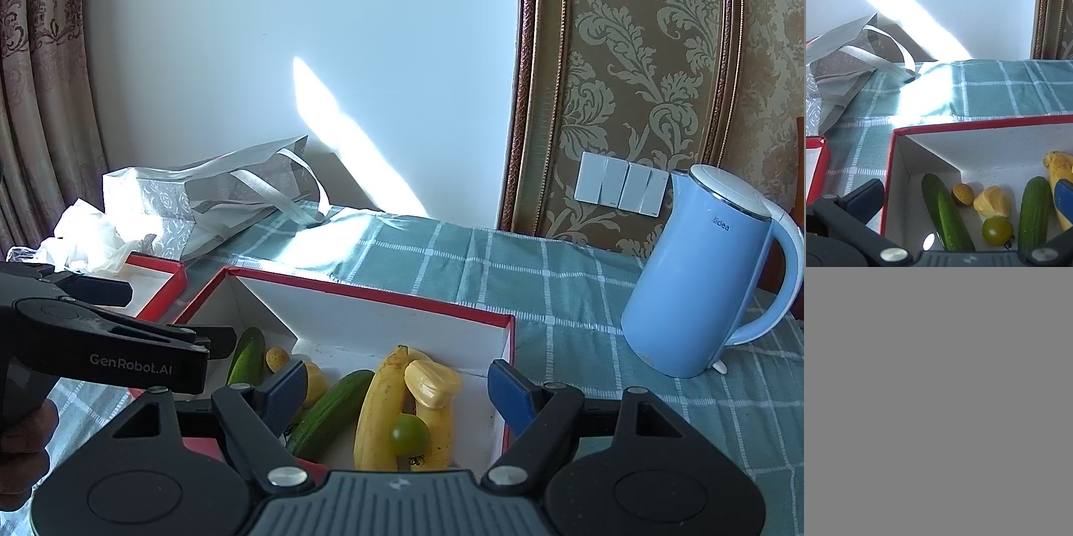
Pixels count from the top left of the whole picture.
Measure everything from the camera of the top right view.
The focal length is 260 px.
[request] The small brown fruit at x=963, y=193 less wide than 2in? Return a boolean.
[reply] true
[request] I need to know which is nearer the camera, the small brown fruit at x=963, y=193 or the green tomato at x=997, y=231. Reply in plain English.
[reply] Between the small brown fruit at x=963, y=193 and the green tomato at x=997, y=231, the one closer to the camera is the green tomato.
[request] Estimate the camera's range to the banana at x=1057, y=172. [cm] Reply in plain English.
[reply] Measured from the camera, the banana at x=1057, y=172 is 30.3cm away.
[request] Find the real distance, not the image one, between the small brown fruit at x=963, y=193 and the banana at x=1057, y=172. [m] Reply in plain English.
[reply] The small brown fruit at x=963, y=193 and the banana at x=1057, y=172 are 0.121m apart.
